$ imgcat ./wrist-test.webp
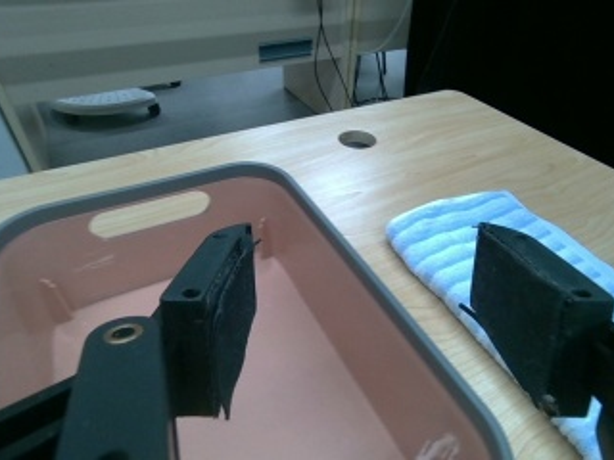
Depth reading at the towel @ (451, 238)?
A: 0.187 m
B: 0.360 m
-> B: 0.360 m
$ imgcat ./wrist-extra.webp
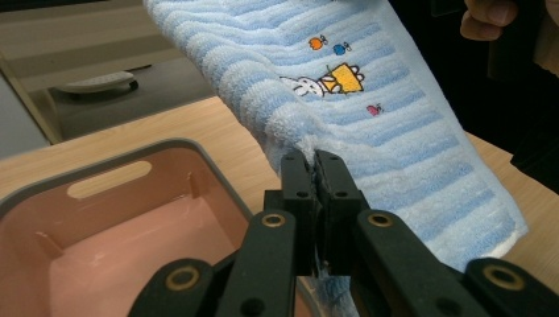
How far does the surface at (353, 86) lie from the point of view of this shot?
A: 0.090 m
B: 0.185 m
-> B: 0.185 m
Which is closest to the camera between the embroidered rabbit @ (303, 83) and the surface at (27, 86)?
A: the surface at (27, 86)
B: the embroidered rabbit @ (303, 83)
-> B: the embroidered rabbit @ (303, 83)
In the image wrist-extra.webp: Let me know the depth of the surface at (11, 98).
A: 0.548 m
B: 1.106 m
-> B: 1.106 m
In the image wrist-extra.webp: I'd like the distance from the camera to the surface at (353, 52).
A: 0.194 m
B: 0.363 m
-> A: 0.194 m
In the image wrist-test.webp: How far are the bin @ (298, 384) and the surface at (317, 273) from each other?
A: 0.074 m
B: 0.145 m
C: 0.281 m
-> A: 0.074 m
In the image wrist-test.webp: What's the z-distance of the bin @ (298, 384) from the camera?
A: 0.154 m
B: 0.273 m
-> B: 0.273 m
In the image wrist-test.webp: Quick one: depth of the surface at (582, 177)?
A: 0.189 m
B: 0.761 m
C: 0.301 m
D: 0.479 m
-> D: 0.479 m
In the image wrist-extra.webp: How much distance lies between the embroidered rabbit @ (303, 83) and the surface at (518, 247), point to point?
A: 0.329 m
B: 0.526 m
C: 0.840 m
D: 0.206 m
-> A: 0.329 m
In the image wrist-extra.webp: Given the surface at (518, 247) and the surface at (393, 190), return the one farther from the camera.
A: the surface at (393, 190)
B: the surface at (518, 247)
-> B: the surface at (518, 247)
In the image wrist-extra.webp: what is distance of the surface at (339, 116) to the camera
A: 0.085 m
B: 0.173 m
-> B: 0.173 m
